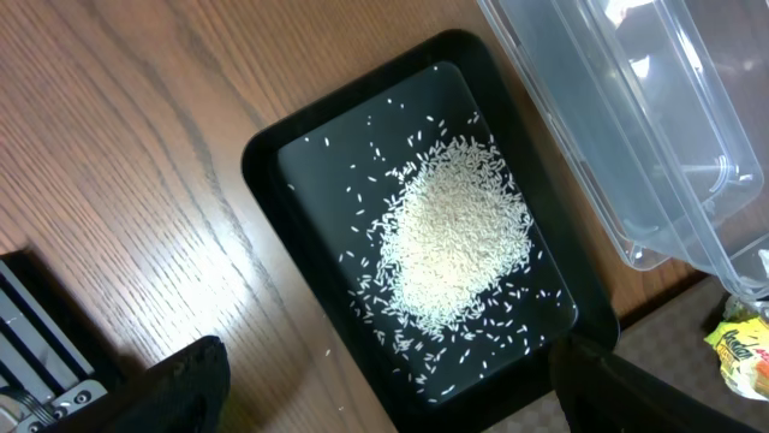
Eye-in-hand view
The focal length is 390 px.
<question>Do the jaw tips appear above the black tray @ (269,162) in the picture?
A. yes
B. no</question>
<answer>B. no</answer>
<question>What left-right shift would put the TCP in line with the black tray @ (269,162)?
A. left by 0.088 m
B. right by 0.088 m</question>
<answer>A. left by 0.088 m</answer>
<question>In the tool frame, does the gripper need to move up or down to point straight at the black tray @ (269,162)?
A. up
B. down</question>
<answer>B. down</answer>
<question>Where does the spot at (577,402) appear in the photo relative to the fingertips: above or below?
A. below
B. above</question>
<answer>A. below</answer>
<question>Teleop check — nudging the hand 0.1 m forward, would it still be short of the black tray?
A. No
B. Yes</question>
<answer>B. Yes</answer>
